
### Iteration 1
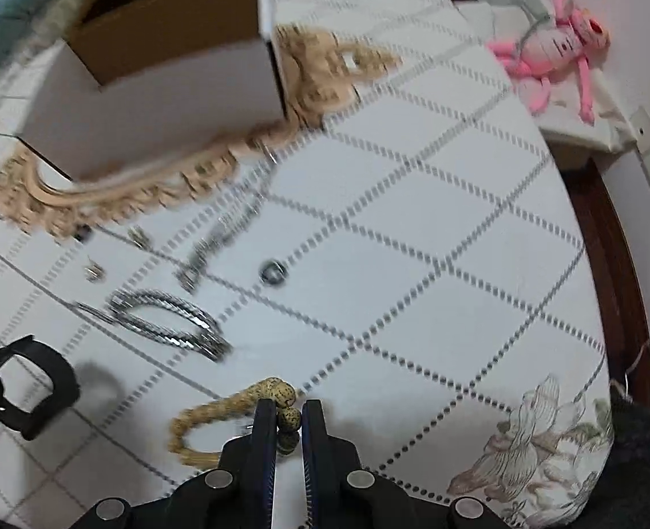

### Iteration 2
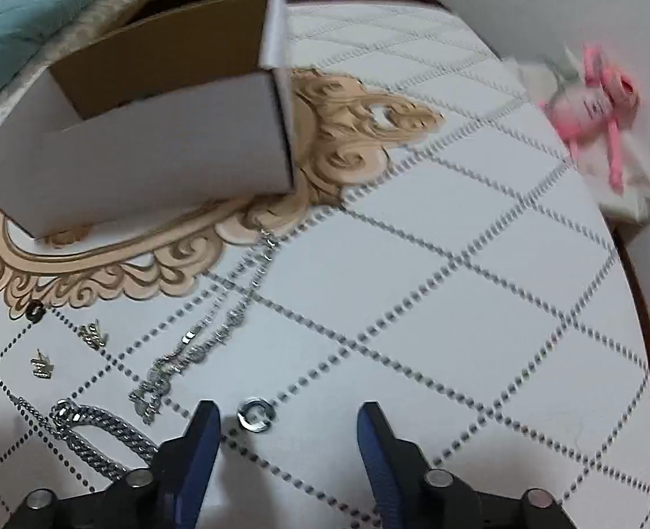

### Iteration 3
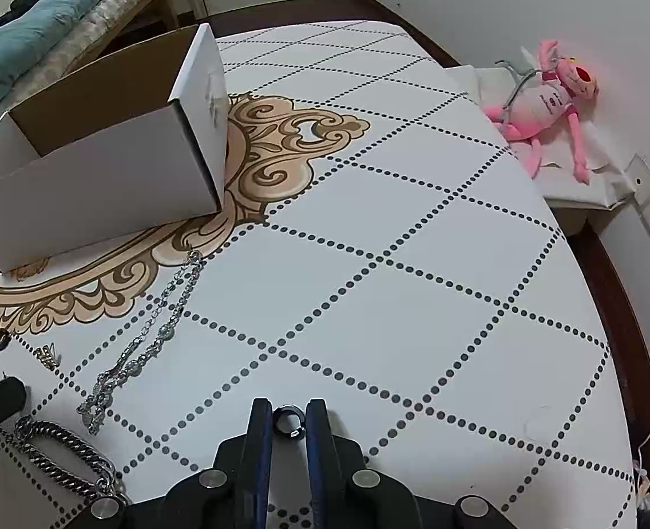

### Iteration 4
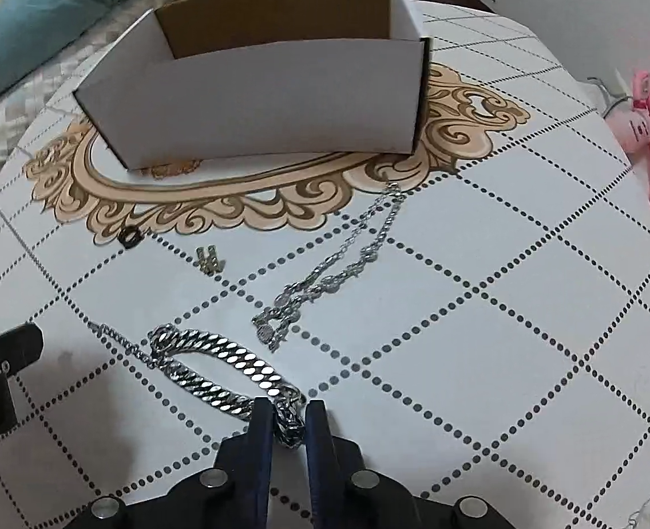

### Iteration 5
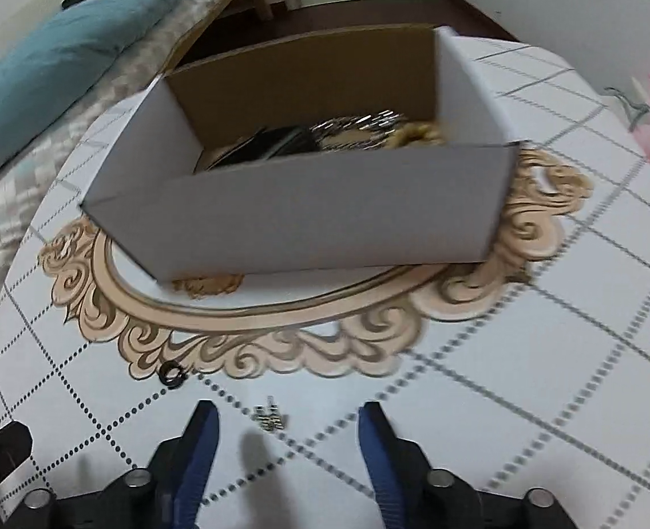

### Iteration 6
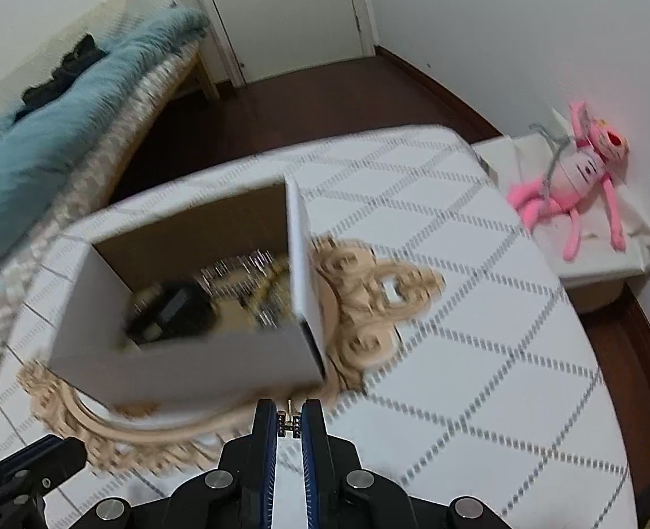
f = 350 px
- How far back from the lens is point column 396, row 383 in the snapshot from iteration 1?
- I'd estimate 0.167 m.
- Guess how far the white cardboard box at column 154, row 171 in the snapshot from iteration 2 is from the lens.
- Maybe 0.145 m.
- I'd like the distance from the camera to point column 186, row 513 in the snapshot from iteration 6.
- 0.053 m or so.
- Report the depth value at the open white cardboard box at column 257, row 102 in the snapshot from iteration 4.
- I'd say 0.155 m.
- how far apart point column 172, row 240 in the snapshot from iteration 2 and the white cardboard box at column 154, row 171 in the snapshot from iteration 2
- About 0.035 m.
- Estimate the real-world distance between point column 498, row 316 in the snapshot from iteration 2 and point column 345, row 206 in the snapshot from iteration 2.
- About 0.084 m.
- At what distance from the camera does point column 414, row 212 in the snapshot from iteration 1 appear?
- Roughly 0.197 m.
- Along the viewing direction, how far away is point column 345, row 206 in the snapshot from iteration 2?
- The depth is 0.164 m.
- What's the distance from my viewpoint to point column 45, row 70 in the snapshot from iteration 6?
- That's 1.376 m.
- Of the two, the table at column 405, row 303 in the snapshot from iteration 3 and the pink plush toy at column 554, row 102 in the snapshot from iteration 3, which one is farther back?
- The pink plush toy.
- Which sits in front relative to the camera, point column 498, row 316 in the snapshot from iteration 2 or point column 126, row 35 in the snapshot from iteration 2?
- Point column 498, row 316 in the snapshot from iteration 2, it seems.
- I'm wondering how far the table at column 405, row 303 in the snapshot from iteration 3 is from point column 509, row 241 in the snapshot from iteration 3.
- Straight line: 0.068 m.
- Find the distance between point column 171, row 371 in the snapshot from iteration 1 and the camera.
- 0.172 m.
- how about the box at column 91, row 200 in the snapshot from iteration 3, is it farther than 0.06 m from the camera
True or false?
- true
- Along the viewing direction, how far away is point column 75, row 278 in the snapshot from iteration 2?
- Point column 75, row 278 in the snapshot from iteration 2 sits about 0.154 m away.
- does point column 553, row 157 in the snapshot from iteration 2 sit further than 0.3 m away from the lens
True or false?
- false
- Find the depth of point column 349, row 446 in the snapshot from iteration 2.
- The camera is 0.114 m from point column 349, row 446 in the snapshot from iteration 2.
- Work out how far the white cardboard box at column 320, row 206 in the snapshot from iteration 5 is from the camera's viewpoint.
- Roughly 0.129 m.
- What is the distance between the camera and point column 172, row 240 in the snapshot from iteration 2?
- About 0.160 m.
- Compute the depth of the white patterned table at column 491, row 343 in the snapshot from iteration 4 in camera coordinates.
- About 0.129 m from the camera.
